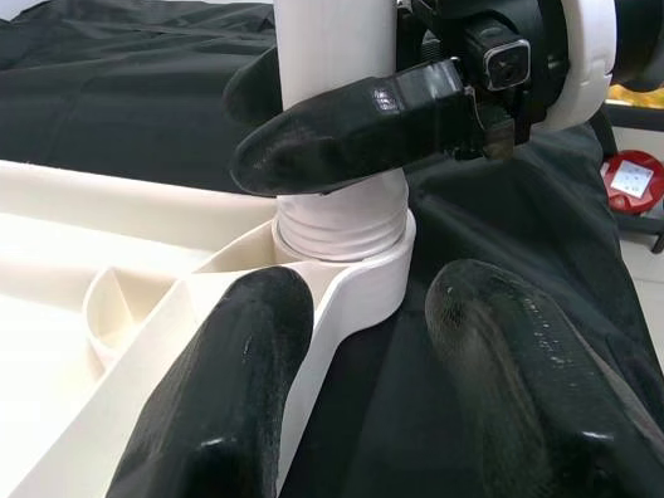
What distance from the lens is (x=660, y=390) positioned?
0.604 ft

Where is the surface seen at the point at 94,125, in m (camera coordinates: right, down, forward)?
(-0.146, -0.076, 0.320)

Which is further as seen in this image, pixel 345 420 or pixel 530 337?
pixel 345 420

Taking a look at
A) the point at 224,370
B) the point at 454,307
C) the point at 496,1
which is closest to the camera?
the point at 224,370

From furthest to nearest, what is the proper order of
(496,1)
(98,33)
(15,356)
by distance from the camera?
(98,33) → (15,356) → (496,1)

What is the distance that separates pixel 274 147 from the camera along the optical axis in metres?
0.151

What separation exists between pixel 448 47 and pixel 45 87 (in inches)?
12.36

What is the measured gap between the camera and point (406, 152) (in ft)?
0.487

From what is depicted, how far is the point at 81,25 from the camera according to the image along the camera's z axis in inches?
20.44

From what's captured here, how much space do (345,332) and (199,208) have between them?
82 millimetres

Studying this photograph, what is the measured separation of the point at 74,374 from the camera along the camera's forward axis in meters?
0.175

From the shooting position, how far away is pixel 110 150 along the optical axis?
298 mm

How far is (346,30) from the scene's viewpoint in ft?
0.497

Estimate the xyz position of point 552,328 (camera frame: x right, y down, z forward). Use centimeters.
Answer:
(2.9, 1.0, 6.8)

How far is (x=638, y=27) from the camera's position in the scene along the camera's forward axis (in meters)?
0.151

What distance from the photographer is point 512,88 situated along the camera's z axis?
149mm

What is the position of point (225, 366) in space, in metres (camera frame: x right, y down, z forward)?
(-0.013, 0.015, 0.064)

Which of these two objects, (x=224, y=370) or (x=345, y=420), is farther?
(x=345, y=420)

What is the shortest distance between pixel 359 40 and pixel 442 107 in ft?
0.109

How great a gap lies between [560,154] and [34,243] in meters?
0.271

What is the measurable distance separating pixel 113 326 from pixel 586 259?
198mm

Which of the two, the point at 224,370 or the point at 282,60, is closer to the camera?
the point at 224,370

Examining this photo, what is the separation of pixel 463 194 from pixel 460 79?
12.0 centimetres
